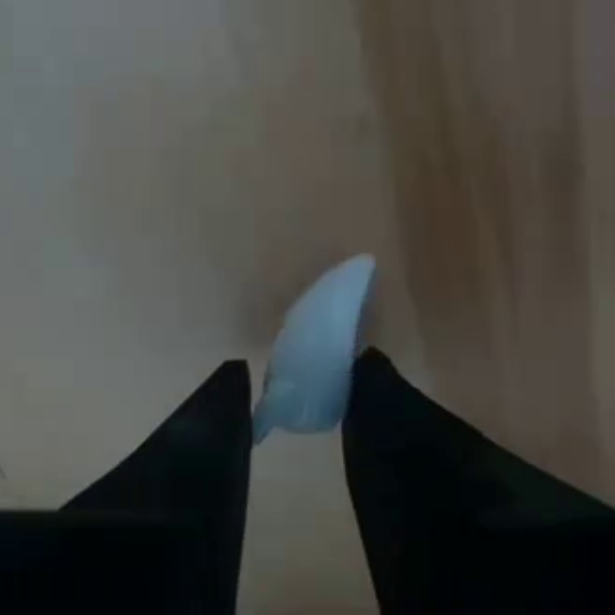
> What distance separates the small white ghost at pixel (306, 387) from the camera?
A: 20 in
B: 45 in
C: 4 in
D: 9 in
C
